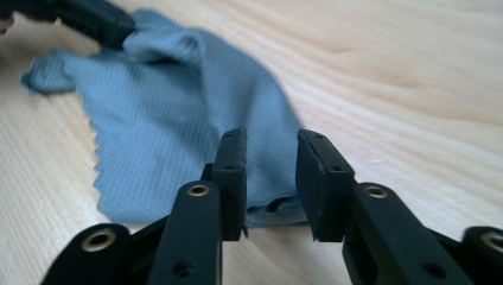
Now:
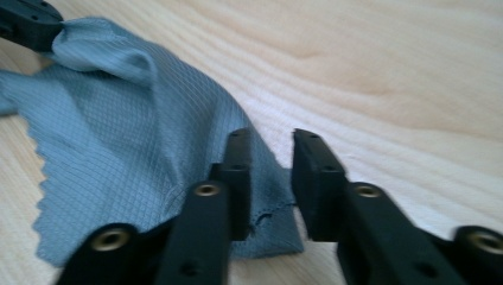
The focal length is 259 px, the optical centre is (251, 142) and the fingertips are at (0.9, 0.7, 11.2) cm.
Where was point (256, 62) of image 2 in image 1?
[292, 54]
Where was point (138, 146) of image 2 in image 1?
[183, 122]
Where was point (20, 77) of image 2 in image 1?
[81, 57]
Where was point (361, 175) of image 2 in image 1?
[393, 157]
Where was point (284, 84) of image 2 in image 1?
[318, 75]
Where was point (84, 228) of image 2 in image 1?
[139, 189]
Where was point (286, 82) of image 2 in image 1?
[320, 73]
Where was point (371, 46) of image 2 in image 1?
[402, 44]
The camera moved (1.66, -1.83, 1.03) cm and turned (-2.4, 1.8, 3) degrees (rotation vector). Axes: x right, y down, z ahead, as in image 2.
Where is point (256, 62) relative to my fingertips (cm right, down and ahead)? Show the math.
In image 1: (292, 54)
Lens distortion: small
Without the rotation = (292, 54) rotated by (2.4, -1.8, -3) degrees = (279, 40)
Parallax in x = 279 - 256 = 23 px
Pixels from centre = 279 - 251 = 28 px
Depth = (focal length · move right - pixels from centre · move ahead) / parallax = (259 · 1.66 - 28 · 1.03) / 23 = (429.94 - 28.84) / 23 = 401.1 / 23 = 17.4 cm
Right of the camera = (x - centre x) · depth / focal length = (256 - 251) · 17.4 / 259 = 0.3 cm
Down from the camera = (y - centre y) · depth / focal length = (62 - 142) · 17.4 / 259 = -5.4 cm
From the fingertips = (right, down, depth) - fingertips = (0.3, -5.4, 17.4) - (0.9, 0.7, 11.2) = (-0.6, -6.1, 6.2) cm
Would closing now pinch that exact spot? no
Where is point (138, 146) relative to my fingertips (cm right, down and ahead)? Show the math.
In image 1: (183, 122)
Lens distortion: small
Without the rotation = (183, 122) rotated by (2.4, -1.8, -3) degrees = (173, 115)
Parallax in x = 173 - 138 = 35 px
Pixels from centre = 173 - 251 = -78 px
Depth = (focal length · move right - pixels from centre · move ahead) / parallax = (259 · 1.66 - (-78) · 1.03) / 35 = (429.94 - (-80.34)) / 35 = 510.28 / 35 = 14.6 cm
Right of the camera = (x - centre x) · depth / focal length = (138 - 251) · 14.6 / 259 = -6.4 cm
Down from the camera = (y - centre y) · depth / focal length = (146 - 142) · 14.6 / 259 = 0.2 cm
From the fingertips = (right, down, depth) - fingertips = (-6.4, 0.2, 14.6) - (0.9, 0.7, 11.2) = (-7.3, -0.5, 3.4) cm
Would closing now pinch that exact spot? no
